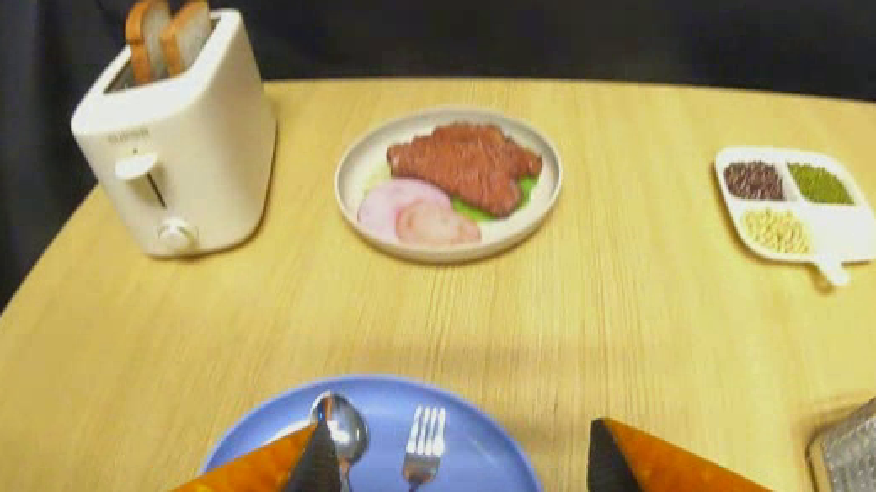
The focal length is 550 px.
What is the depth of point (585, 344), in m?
0.376
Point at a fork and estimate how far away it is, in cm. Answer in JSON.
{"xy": [423, 443], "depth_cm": 31.1}
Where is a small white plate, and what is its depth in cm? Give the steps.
Position in the image: (363, 171)
Opposite edges: (334, 186), (560, 186)
Apparent size = 560 - 334 = 226 px
Actual size ≈ 21.1 cm
Depth = focal length * actual size / apparent size = 550 * 21.1 / 226 = 51.3 cm
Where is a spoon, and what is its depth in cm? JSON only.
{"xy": [341, 415], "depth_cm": 31.7}
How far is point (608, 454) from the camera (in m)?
0.126
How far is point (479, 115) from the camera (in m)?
0.588
